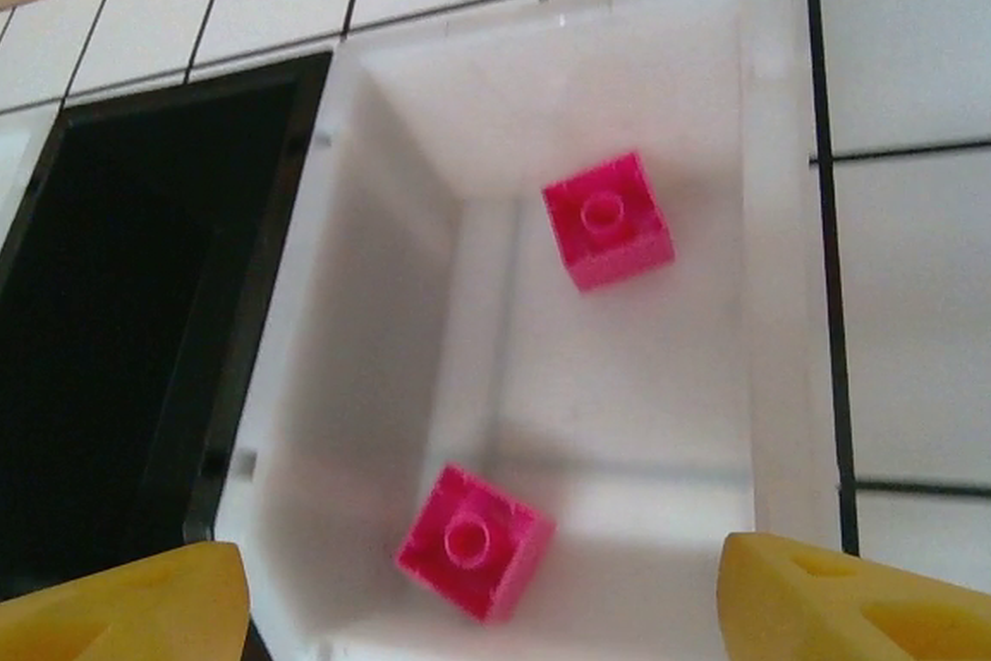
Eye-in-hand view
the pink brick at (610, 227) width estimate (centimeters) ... 3.1
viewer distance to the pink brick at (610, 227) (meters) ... 0.204
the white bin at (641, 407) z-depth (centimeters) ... 20.2
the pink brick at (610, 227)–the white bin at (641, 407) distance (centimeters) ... 5.5
